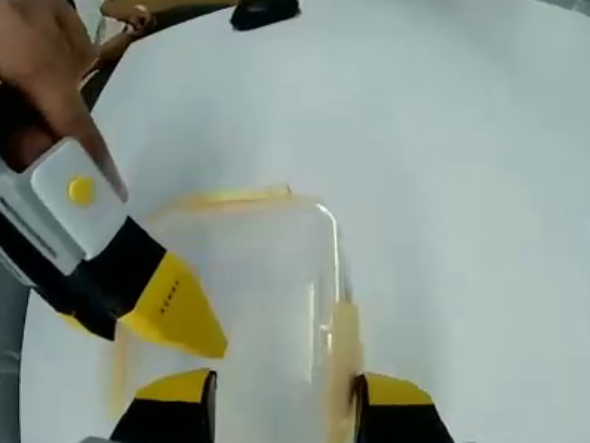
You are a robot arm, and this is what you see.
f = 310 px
Question: Quick sanity check: the spot at pixel (512, 108) more than 20 cm out from the camera?
[1] No
[2] Yes
Answer: 2

Question: So how far away from us is the spot at pixel (159, 368) in this picture?
[1] 32.0 cm
[2] 19.9 cm
Answer: 2

Question: What's the distance to the spot at pixel (277, 22) from the camera position?
[1] 38.0 cm
[2] 17.5 cm
[3] 82.6 cm
Answer: 1

Question: If I'm looking through this camera, how far away is the spot at pixel (184, 125)?
[1] 31.0 cm
[2] 67.7 cm
[3] 14.2 cm
Answer: 1

Question: How much distance lies between the spot at pixel (277, 22) and the spot at pixel (512, 108), point to point?
[1] 11.8 cm
[2] 23.2 cm
[3] 32.5 cm
[4] 16.5 cm
Answer: 3

